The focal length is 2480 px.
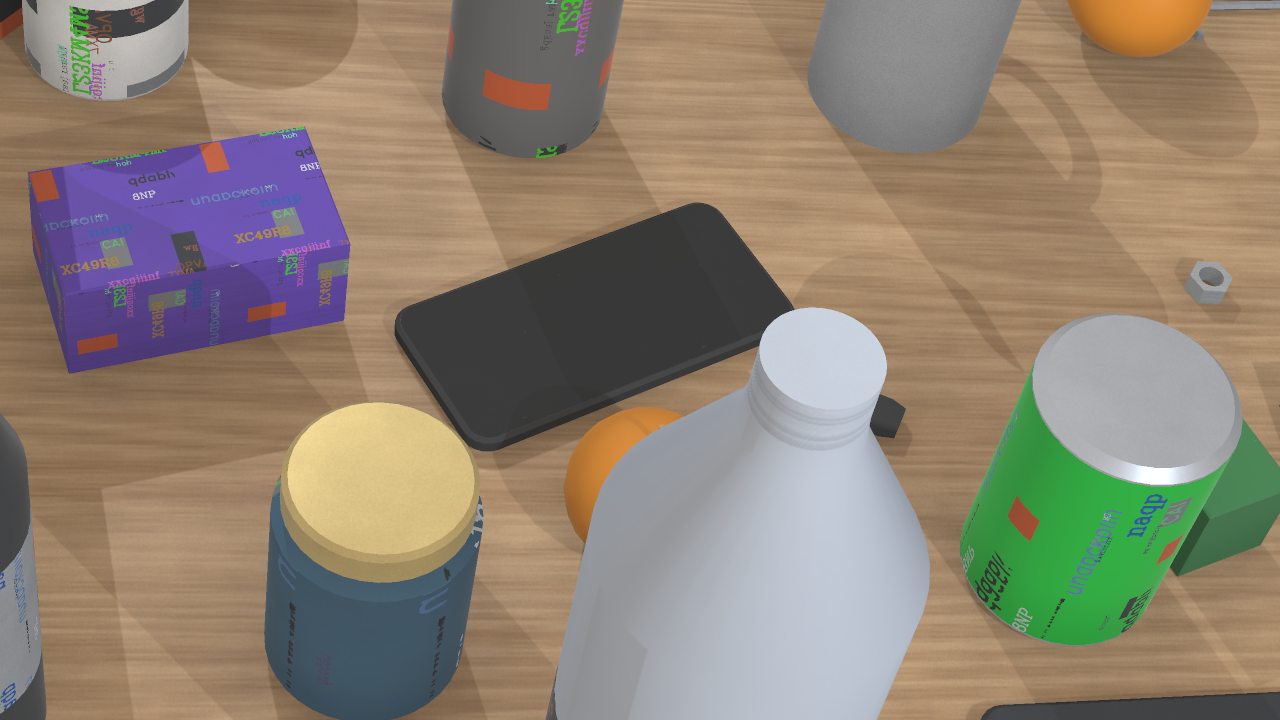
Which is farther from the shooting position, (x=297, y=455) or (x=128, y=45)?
(x=128, y=45)

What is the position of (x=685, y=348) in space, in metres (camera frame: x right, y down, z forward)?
(0.018, -0.004, 0.961)

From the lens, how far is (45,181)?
916 mm

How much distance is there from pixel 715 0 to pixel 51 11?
0.966 feet

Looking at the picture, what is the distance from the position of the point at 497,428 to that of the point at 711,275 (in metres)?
0.119

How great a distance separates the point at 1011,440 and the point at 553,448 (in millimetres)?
175

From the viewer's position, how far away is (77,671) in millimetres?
845

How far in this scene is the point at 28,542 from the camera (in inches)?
29.29

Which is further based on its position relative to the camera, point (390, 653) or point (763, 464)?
point (390, 653)

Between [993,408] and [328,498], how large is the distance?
1.012 ft

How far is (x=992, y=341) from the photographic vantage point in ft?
3.273

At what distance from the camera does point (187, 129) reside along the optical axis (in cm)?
100.6

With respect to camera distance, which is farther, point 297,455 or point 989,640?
point 989,640

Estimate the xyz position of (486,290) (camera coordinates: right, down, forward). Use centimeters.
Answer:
(-6.0, -2.7, 96.5)

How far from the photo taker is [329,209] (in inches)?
36.53

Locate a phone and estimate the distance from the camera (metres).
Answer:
[589, 325], 0.962 metres

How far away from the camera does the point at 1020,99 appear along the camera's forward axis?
1088mm

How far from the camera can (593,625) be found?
63.0 centimetres

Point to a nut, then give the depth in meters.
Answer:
[1212, 276], 1.033 meters
